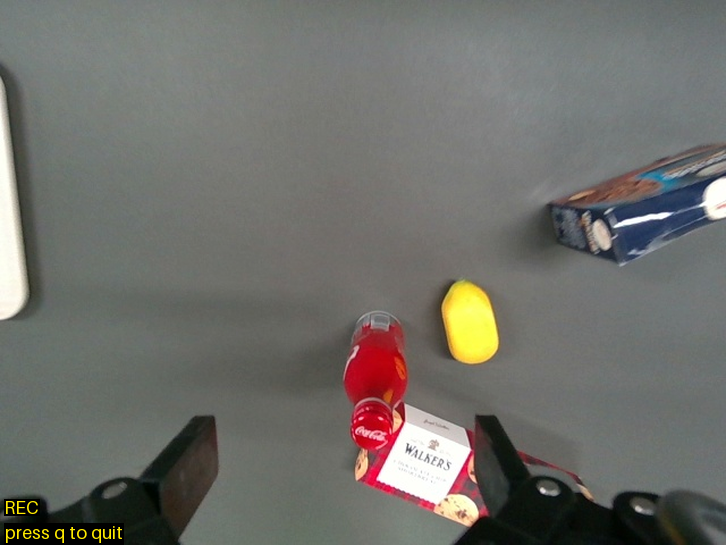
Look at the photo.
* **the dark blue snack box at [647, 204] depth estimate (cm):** 31
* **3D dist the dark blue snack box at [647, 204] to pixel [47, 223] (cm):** 55
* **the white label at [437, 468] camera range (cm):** 44
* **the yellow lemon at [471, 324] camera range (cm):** 41
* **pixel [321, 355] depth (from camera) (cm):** 47
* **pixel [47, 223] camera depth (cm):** 45
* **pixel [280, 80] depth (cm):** 41
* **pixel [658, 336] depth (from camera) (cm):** 45
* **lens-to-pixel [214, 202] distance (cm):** 44
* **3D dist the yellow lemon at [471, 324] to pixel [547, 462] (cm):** 21
